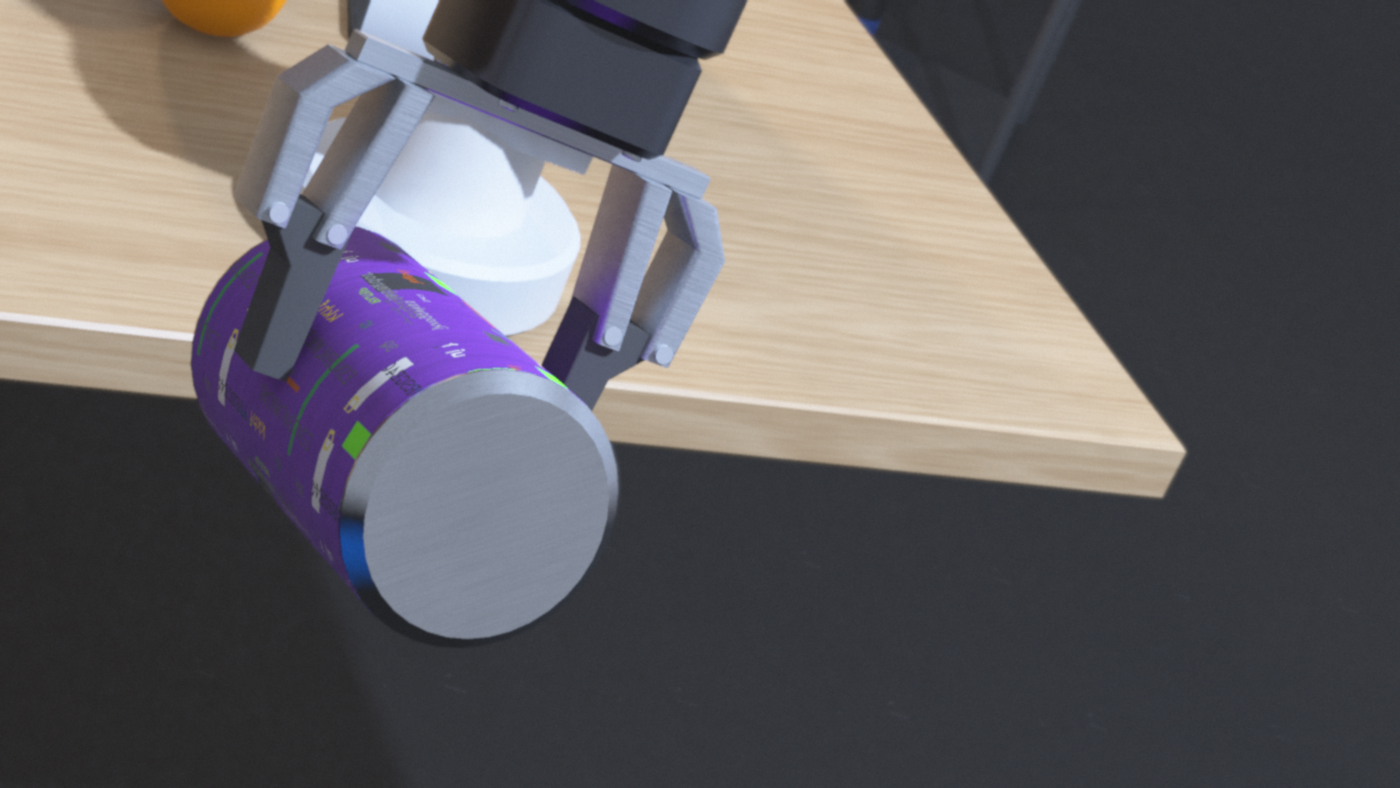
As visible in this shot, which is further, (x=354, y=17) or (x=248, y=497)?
(x=248, y=497)

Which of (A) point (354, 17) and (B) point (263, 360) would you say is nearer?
(B) point (263, 360)

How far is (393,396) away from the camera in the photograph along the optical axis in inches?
26.86

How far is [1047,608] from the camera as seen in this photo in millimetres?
2509

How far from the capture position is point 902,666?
2360 mm

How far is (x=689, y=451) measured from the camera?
2.51m

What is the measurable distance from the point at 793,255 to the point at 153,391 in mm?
354

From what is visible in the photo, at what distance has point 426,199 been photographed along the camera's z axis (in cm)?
126.6

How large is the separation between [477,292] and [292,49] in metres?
0.24

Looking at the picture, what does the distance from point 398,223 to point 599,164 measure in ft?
0.69

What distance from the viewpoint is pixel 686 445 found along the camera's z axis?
132.4 cm

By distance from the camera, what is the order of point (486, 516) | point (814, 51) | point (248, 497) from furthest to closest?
point (248, 497), point (814, 51), point (486, 516)

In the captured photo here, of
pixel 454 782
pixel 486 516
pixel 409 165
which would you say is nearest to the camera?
pixel 486 516

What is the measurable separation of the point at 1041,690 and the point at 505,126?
1253 mm

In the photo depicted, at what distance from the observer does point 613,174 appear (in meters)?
0.75

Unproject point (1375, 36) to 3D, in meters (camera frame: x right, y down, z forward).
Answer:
(0.866, -0.458, 4.016)

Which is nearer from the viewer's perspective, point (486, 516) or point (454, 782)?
point (486, 516)

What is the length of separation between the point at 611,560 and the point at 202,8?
3.278 ft

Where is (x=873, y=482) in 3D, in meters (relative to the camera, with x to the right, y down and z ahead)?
(0.143, 0.073, 2.579)

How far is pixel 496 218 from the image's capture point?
50.35 inches

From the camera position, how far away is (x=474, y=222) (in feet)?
4.18

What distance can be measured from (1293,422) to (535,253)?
1795 mm

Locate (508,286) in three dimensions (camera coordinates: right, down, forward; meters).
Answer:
(-0.077, -0.043, 1.267)
